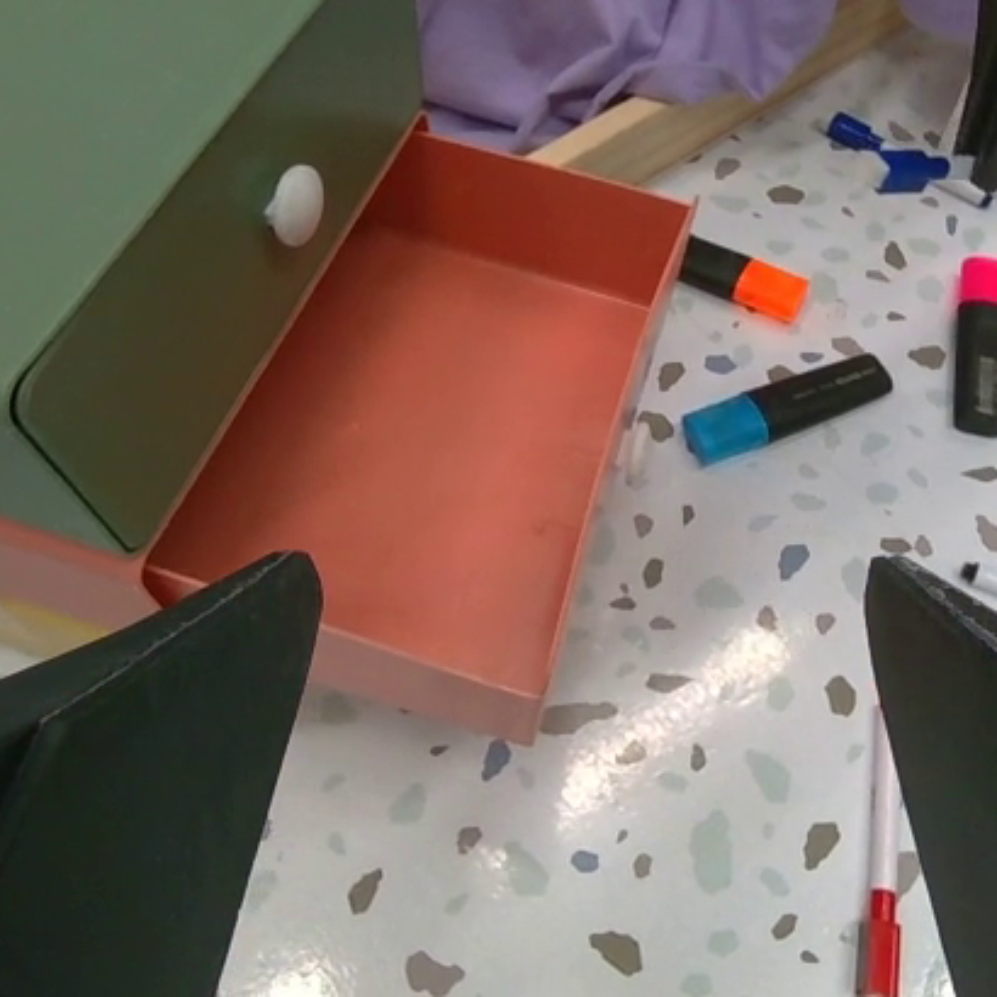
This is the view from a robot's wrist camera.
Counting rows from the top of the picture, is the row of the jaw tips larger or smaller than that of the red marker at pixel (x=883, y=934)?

smaller

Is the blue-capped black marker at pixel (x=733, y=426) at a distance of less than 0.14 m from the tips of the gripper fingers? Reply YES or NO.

NO

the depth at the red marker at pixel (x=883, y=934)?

0.321 m

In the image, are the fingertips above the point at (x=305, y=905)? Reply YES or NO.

YES

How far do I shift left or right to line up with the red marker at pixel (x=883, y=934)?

0.090 m right

